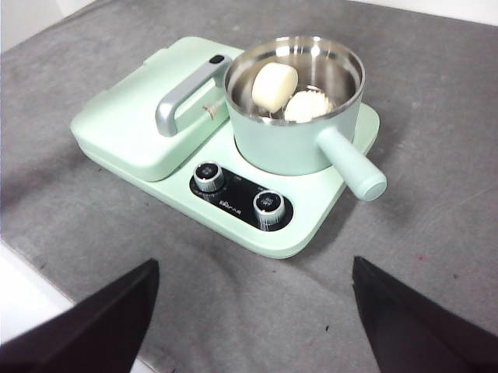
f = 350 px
Based on the wrist camera, what up or down move of the end effector aligns it with the smooth cylinder roll? Roughly is fine. Go 32 mm up.
What's the left/right, up/down, in/out move that gets the jaws onto the round pleated bun? Roughly is fine. About 62 mm right, 9 mm up and 314 mm forward.
Distance from the jaw tips to the small steamer along the approach axis? Roughly is fine. 254 mm forward.
Determine the axial distance between the fingertips and the flat griddle lid. Roughly is fine. The flat griddle lid: 337 mm.
What's the horizontal offset of the flat griddle lid from the tool tip in this view? Roughly is fine. 154 mm left to line up with the flat griddle lid.
What's the forward offset of the smooth cylinder roll from the fingertips along the tool axis? Roughly is fine. Approximately 327 mm.
